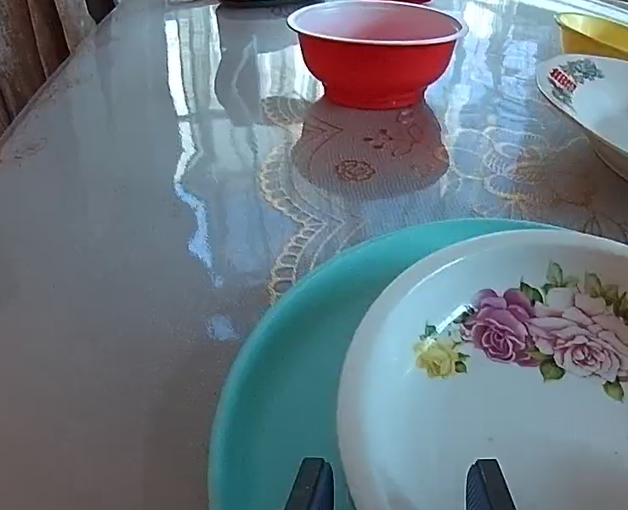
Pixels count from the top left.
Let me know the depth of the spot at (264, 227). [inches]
9 inches

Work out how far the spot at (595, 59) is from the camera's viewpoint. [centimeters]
32 centimeters

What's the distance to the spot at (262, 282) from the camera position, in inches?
8 inches

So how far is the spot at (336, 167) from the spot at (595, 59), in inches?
9 inches

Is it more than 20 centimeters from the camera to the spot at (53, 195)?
Yes

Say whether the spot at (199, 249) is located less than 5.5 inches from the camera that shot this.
No

